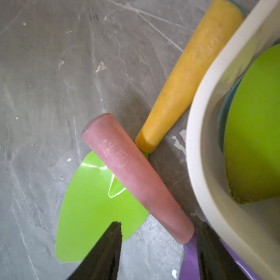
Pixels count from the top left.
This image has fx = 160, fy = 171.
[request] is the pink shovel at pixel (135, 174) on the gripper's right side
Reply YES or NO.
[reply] NO
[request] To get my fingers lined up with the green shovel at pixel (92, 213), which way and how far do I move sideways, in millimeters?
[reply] I'd say 59mm left.
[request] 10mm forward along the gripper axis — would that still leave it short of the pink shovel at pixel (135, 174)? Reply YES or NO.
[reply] YES
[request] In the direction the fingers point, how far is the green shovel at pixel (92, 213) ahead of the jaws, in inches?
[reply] About 1.6in along the axis.
